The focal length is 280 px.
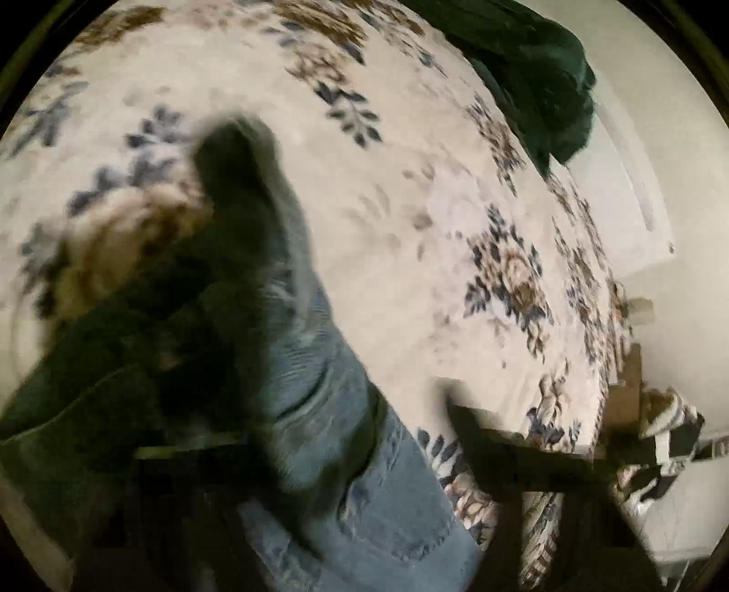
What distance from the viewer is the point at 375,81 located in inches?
9.90

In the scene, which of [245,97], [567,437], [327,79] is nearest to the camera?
[245,97]

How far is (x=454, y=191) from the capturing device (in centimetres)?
27.9

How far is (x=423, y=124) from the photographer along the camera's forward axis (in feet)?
0.916

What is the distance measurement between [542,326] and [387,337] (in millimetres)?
280

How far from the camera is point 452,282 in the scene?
0.812 feet

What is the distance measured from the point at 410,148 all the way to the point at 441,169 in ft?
0.151

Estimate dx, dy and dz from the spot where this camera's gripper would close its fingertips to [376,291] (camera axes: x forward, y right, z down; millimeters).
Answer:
(71, 8, -48)

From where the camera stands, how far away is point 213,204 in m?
0.149

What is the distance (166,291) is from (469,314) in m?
0.246

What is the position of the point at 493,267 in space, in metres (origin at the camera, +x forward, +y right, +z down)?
(0.293, 0.146, -0.048)

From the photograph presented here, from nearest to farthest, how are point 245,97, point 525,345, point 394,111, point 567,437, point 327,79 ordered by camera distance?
point 245,97, point 327,79, point 394,111, point 525,345, point 567,437

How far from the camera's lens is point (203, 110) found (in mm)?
147

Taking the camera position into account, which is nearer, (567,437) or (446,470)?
(446,470)

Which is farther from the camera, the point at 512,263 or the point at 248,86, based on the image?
the point at 512,263

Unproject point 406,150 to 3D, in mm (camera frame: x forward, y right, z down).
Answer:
(251, 42, -164)

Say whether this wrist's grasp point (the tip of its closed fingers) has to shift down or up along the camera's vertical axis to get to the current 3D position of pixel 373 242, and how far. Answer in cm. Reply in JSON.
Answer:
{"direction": "up", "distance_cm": 8.6}

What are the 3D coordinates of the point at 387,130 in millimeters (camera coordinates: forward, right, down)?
(242, 22, -183)

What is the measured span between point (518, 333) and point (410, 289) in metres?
0.176

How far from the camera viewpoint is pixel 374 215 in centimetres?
21.3

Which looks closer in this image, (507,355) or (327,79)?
(327,79)

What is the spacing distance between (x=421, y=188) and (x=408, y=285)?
105mm

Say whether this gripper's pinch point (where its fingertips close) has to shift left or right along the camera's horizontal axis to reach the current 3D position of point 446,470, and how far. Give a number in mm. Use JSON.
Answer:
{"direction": "right", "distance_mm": 71}

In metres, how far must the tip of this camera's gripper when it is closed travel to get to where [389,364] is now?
0.069

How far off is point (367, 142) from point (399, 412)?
0.233m

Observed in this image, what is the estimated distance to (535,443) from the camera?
297 mm

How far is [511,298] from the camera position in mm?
305
